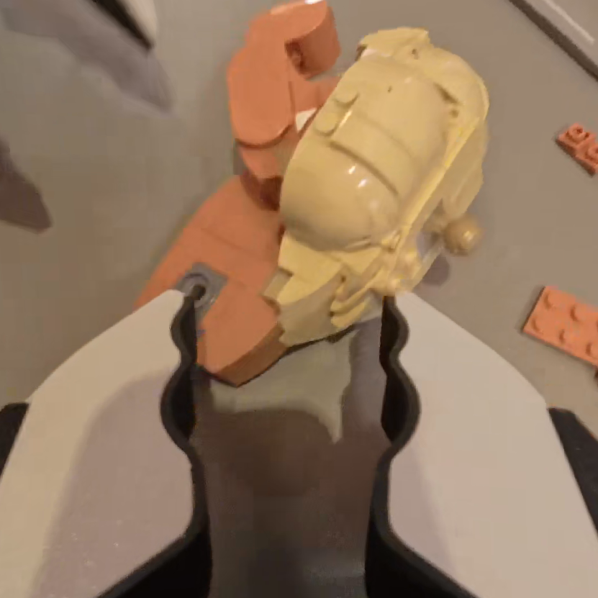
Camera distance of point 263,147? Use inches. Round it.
About 6 inches from the camera.

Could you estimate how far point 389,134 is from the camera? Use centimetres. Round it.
The depth is 13 centimetres.

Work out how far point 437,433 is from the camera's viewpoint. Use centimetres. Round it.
The camera is 9 centimetres from point 437,433.

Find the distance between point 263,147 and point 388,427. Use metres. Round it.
Around 0.08 metres.

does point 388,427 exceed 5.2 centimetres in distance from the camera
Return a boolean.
True

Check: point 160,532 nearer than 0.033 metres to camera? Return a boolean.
False

